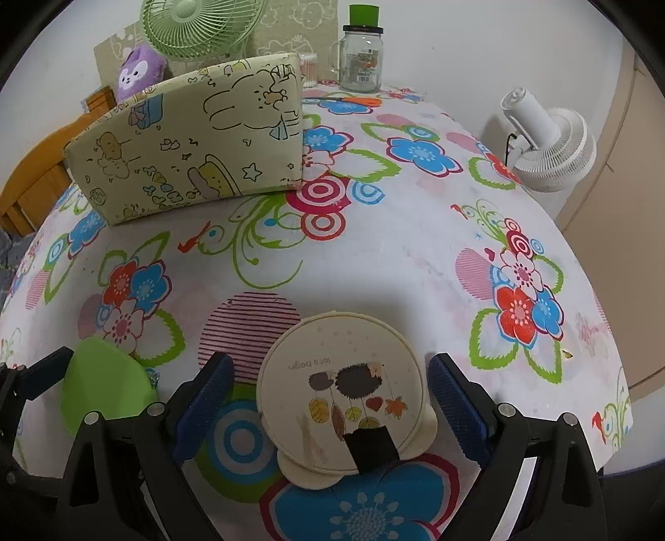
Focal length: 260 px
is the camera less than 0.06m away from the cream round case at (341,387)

no

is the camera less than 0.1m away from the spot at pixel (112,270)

no

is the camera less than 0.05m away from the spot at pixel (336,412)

no

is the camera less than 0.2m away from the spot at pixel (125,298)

yes

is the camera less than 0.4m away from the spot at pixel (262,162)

yes

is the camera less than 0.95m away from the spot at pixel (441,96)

yes

